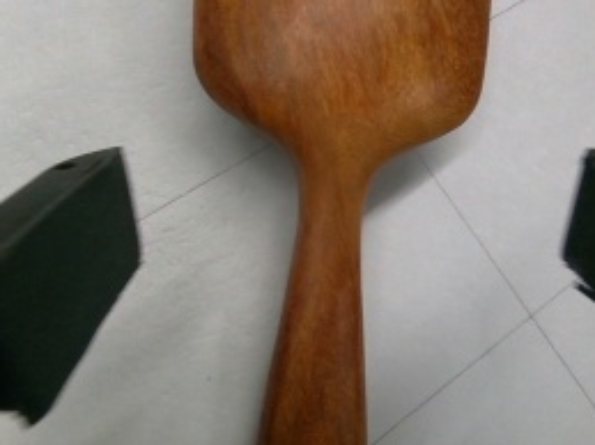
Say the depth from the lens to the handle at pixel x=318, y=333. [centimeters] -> 12.2 centimeters
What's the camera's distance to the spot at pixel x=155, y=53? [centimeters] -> 16.2 centimeters
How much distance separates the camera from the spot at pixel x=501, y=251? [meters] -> 0.163 meters
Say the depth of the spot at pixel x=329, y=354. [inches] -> 4.9 inches
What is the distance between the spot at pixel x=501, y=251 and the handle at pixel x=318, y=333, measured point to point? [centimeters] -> 7.7 centimeters
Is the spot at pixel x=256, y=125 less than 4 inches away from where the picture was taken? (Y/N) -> N
